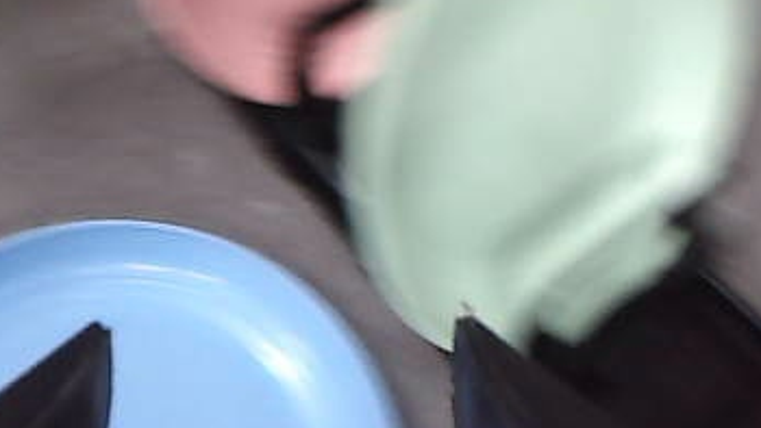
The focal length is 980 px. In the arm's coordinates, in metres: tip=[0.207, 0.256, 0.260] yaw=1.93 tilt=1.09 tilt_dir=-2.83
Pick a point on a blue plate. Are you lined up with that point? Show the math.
Blue plate: at (157, 407)
Spot straight below the gripper: below the picture
Offset right in the picture ≈ -0.021 m
Offset up in the picture ≈ 0.097 m
Picture right, in the arm's axes = (cos(yaw), sin(yaw)) = (cos(1.93), sin(1.93)) = (-0.352, 0.936)
Picture up, in the arm's axes = (-sin(yaw), cos(yaw)) = (-0.936, -0.352)
Move = offset right × picture right + offset up × picture up = -0.021 × (-0.352, 0.936) + 0.097 × (-0.936, -0.352) = (-0.083, -0.054) m
New position = tip + move = (0.207, 0.256) + (-0.083, -0.054) = (0.124, 0.202) m
Distance to move = √((-0.083)² + (-0.054)²) = 0.099 m
Lined up (within 0.02 m)? 0.099 ≥ 0.02, so no
